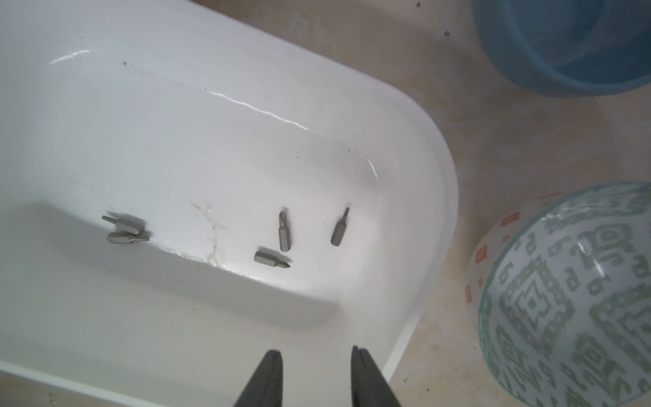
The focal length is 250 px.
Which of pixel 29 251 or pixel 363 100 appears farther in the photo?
pixel 29 251

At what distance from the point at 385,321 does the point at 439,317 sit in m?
0.081

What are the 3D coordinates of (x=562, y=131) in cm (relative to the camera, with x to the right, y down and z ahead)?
(15.3, -4.4, 16.5)

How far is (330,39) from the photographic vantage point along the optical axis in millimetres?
151

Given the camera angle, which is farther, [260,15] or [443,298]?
[443,298]

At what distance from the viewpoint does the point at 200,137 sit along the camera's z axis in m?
0.154

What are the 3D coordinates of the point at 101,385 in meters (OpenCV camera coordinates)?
(-0.107, 0.081, 0.111)

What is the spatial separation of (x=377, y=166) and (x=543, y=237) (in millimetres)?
118

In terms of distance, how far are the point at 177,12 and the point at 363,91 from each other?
73 millimetres

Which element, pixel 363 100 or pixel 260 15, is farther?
pixel 260 15

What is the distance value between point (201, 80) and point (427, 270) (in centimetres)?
15.6

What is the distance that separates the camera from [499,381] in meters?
0.131

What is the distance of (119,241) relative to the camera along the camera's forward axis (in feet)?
0.528

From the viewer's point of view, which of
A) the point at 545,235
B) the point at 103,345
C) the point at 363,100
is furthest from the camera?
the point at 545,235

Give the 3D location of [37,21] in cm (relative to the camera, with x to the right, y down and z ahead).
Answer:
(-13.3, -7.8, 11.2)

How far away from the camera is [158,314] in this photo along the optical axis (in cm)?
15.8

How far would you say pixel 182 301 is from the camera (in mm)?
169

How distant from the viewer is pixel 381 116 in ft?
0.350

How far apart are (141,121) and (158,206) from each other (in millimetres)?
50

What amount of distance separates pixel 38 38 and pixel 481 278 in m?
0.251

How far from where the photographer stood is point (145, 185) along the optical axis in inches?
6.20

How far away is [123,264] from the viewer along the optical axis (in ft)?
0.537

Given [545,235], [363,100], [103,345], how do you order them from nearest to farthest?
[363,100] → [103,345] → [545,235]
